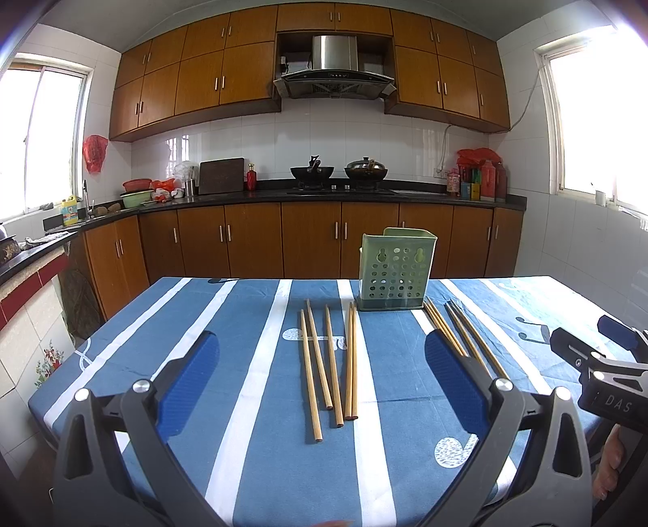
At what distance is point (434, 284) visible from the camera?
0.561 m

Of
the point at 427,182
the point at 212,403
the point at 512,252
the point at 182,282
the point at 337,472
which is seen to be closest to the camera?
the point at 337,472

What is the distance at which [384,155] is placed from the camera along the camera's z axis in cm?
195.2

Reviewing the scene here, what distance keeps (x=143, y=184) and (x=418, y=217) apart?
7.551 feet

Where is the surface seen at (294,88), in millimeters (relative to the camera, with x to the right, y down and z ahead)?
(-221, -1338, 1536)

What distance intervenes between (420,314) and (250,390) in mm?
326

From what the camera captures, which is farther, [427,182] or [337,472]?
[427,182]

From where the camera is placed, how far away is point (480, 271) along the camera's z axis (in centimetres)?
169.3

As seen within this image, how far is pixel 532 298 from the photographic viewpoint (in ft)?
1.530

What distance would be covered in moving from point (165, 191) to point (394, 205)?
1.920 m

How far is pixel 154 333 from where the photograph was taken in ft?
1.140

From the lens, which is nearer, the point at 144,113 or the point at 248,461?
the point at 248,461

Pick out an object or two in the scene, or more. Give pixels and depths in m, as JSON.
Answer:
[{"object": "table", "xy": [203, 323], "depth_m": 0.396}, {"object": "green holder", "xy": [395, 269], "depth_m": 0.425}]

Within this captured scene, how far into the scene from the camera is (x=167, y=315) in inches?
16.04

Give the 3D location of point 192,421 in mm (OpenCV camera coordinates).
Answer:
(-142, 171, 205)

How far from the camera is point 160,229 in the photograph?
1.539 metres

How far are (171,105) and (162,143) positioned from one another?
56.8 cm

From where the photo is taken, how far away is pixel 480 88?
139.0 centimetres
